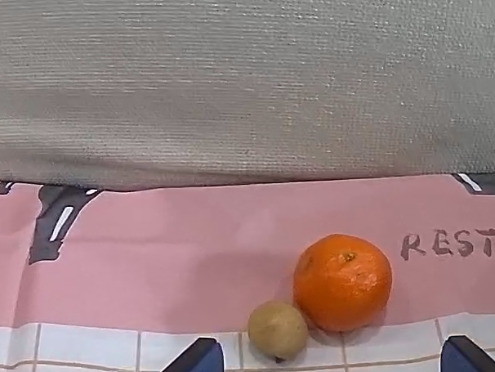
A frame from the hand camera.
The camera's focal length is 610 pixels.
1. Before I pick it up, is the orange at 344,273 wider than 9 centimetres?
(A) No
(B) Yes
(A)
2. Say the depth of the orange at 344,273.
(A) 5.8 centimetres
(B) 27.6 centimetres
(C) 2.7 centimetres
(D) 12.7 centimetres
(B)
